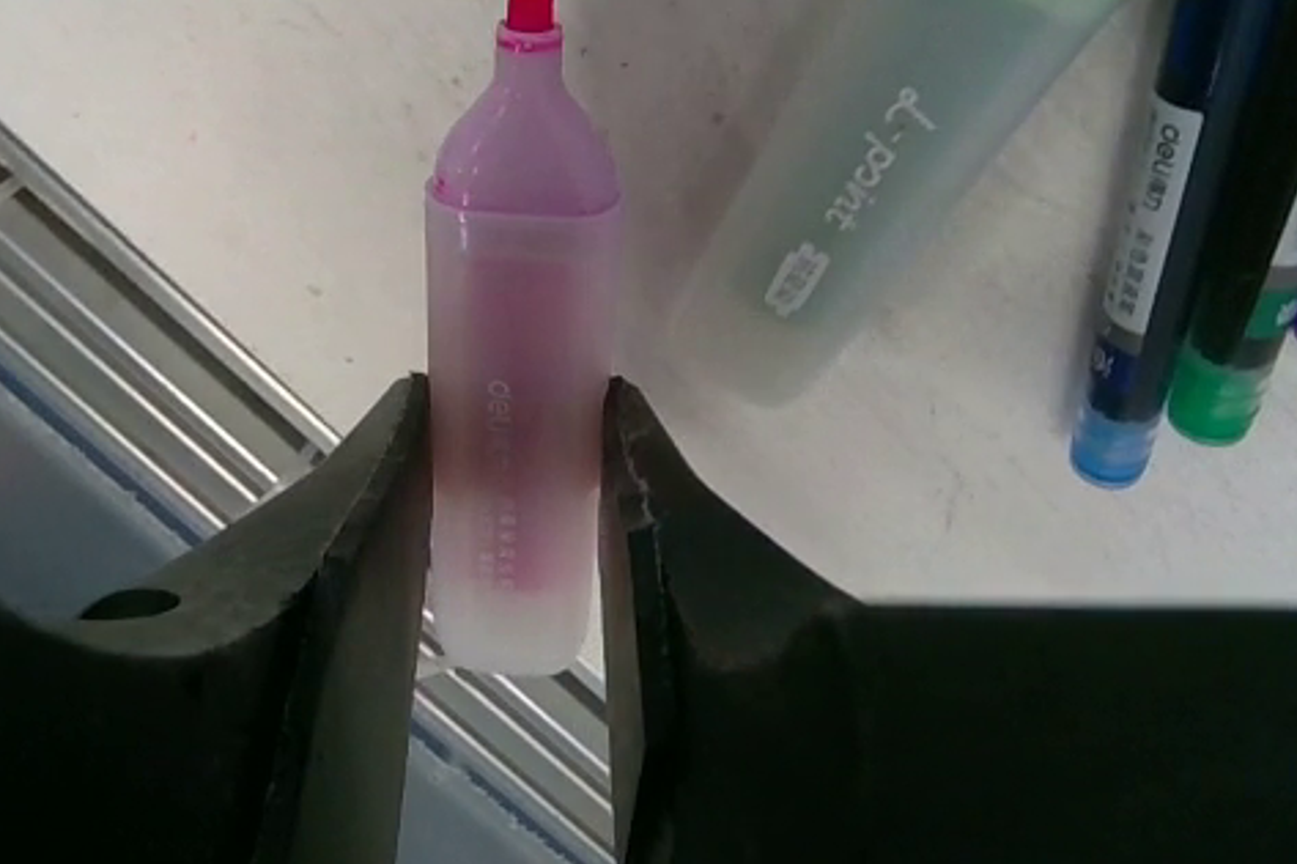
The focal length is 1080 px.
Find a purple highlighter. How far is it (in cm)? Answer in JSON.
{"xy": [525, 187], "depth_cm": 12.0}
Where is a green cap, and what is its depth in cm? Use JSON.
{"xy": [1213, 401], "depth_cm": 12.6}
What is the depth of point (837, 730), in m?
0.037
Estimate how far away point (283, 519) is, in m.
0.095
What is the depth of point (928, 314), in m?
0.149
